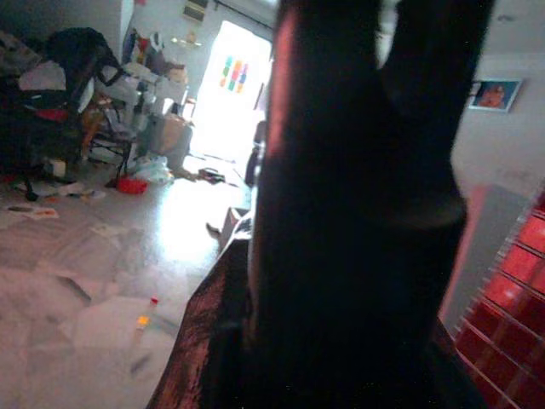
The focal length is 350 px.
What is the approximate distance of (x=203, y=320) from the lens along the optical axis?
0.061 m

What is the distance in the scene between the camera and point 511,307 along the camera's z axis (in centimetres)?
51.3
